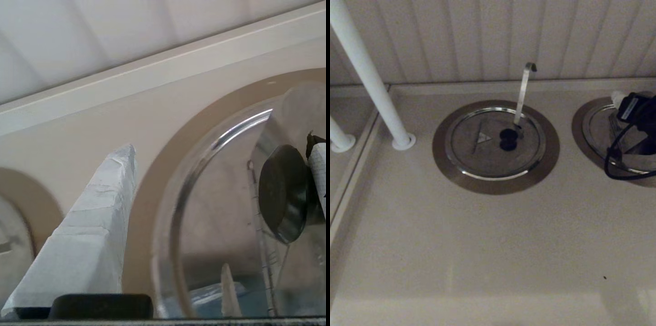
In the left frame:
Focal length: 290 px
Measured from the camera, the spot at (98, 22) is 28.6 cm away.
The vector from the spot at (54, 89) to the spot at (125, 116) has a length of 8.5 cm.
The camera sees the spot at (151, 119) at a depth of 28.6 cm.
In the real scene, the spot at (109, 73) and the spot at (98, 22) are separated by 4.7 cm, point to point.
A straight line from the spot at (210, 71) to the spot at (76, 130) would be 15.0 cm long.
